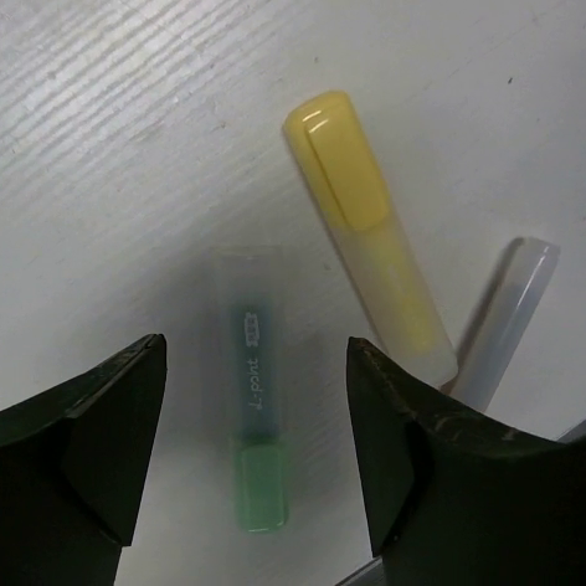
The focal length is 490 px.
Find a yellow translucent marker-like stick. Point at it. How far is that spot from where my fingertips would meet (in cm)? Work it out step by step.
Where the fingertips would meet: pixel (253, 347), depth ≈ 14.9 cm
Yellow translucent marker-like stick: pixel (325, 135), depth ≈ 15.6 cm
Ahead = object depth - fingertip depth = 15.6 - 14.9 = 0.7 cm
Right of the fingertips ≈ 2.3 cm
Down from the fingertips ≈ -6.7 cm
Straight-line distance = √(ahead² + right² + down²) = √(0.7² + 2.3² + (-6.7)²) = 7.1 cm
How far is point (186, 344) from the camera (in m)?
0.183
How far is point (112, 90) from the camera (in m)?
0.156
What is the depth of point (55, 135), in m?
0.157
